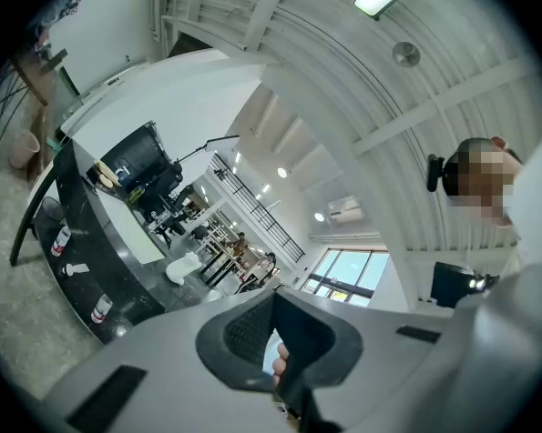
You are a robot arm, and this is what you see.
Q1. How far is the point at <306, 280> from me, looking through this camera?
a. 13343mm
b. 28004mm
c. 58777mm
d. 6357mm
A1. d

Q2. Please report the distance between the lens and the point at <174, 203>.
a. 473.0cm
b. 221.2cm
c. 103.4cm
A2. b

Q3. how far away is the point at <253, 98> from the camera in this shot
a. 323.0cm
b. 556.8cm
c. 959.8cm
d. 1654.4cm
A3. b

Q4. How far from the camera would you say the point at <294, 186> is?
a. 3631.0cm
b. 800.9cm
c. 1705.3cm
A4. b

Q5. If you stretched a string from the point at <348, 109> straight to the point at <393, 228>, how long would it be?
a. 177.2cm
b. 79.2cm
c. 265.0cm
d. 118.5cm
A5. a

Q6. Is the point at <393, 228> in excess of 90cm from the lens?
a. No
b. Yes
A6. b

